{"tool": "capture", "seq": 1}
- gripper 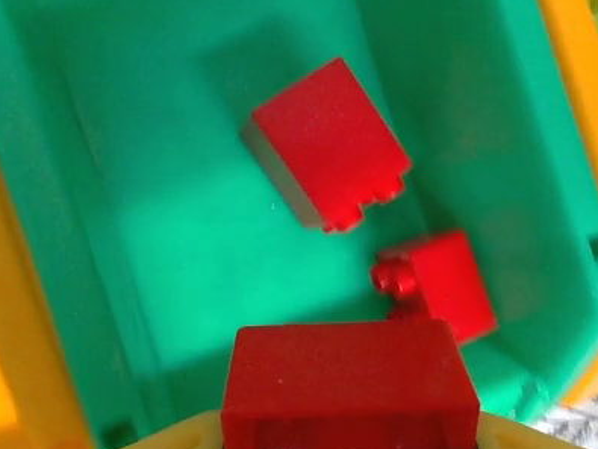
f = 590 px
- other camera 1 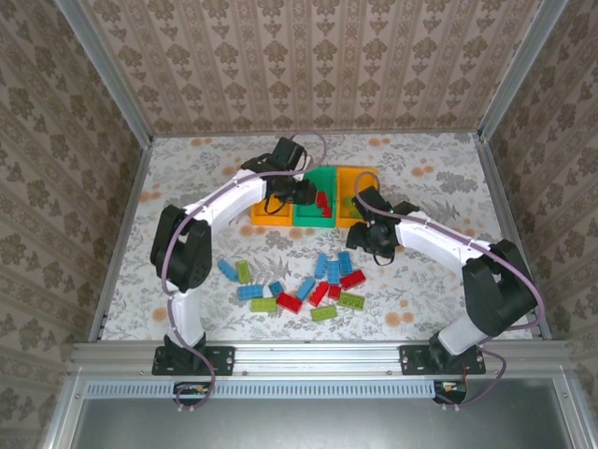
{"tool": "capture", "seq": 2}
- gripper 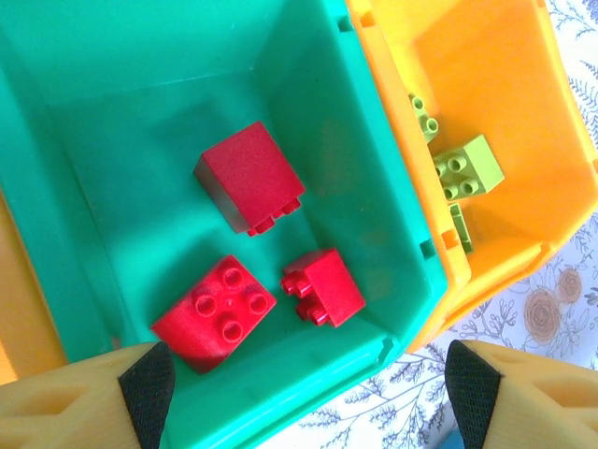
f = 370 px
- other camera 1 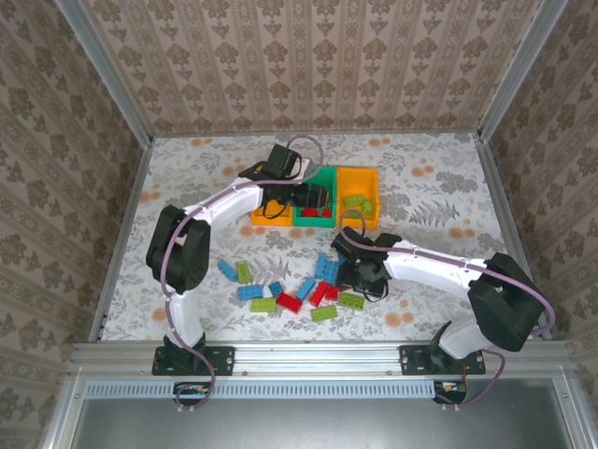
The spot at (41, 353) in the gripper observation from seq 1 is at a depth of 10.9cm.
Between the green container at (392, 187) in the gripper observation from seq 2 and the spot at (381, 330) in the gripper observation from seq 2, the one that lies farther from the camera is the spot at (381, 330) in the gripper observation from seq 2.
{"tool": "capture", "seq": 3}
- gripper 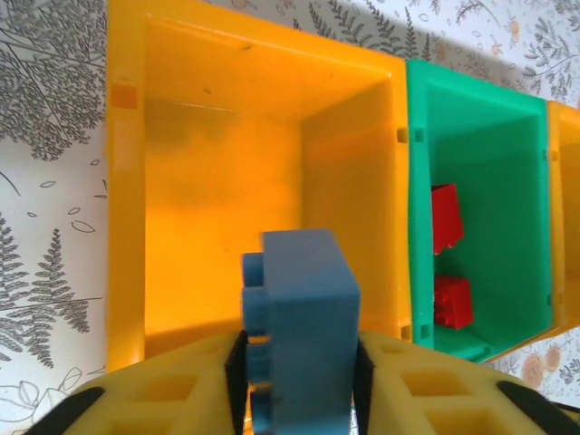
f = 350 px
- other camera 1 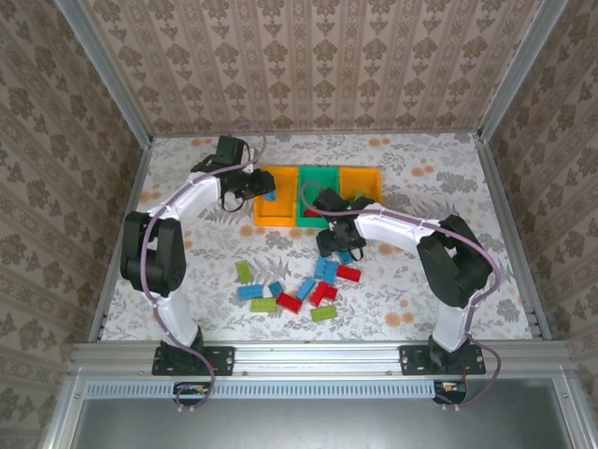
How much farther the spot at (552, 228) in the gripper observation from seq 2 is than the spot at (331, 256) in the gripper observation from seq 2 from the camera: 3.9cm.
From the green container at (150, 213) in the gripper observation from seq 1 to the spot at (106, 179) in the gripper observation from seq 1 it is 1.6cm.
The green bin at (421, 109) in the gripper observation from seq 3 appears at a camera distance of 16.1cm.
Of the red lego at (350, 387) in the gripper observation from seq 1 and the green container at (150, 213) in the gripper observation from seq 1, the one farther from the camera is the green container.
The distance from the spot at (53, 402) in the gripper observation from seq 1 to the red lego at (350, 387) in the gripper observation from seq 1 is 6.4cm.
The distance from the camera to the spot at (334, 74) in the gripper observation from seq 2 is 13.7cm.
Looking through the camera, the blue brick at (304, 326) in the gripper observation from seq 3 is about 7.5cm away.
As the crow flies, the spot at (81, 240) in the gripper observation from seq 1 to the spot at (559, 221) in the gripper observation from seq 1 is 10.4cm.
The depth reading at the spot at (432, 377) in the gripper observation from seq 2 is 22.7cm.
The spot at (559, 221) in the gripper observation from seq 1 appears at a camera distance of 13.6cm.
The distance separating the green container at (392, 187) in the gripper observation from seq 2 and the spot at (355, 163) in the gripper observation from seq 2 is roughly 2.0cm.
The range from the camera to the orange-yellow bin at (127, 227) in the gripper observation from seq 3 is 10.2cm.
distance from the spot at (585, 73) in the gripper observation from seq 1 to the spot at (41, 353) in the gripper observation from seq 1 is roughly 12.8cm
